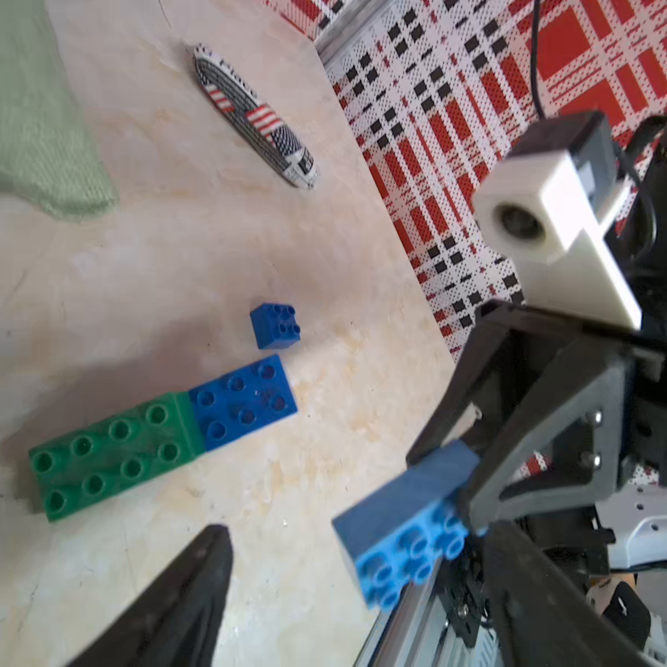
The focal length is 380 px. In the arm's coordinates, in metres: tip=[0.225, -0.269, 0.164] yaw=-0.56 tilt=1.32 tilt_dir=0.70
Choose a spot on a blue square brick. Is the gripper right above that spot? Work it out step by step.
Blue square brick: at (242, 401)
Spot straight below the gripper: (96, 598)
Gap right in the picture ~ 0.010 m
Gap up in the picture ~ 0.074 m
Picture right, in the arm's axes = (cos(yaw), sin(yaw)) = (cos(-0.56), sin(-0.56)) = (0.847, -0.531)
Picture up, in the arm's axes = (-sin(yaw), cos(yaw)) = (0.531, 0.847)
Move = gap right * picture right + gap up * picture up = 0.010 * (0.847, -0.531) + 0.074 * (0.531, 0.847) = (0.048, 0.057) m
Goal = tip + move = (0.225, -0.269) + (0.048, 0.057) = (0.273, -0.212) m
Distance to move = sqrt(0.048**2 + 0.057**2) = 0.075 m
Lined up (within 0.02 m)? 0.075 >= 0.02, so no
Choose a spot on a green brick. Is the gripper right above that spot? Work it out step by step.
Green brick: at (101, 459)
Spot straight below the gripper: (96, 598)
Gap right in the picture ~ -0.030 m
Gap up in the picture ~ 0.042 m
Picture right, in the arm's axes = (cos(yaw), sin(yaw)) = (cos(-0.56), sin(-0.56)) = (0.847, -0.531)
Picture up, in the arm's axes = (-sin(yaw), cos(yaw)) = (0.531, 0.847)
Move = gap right * picture right + gap up * picture up = -0.030 * (0.847, -0.531) + 0.042 * (0.531, 0.847) = (-0.003, 0.052) m
Goal = tip + move = (0.225, -0.269) + (-0.003, 0.052) = (0.222, -0.217) m
Distance to move = sqrt((-0.003)**2 + 0.052**2) = 0.052 m
Lined up (within 0.02 m)? 0.052 >= 0.02, so no
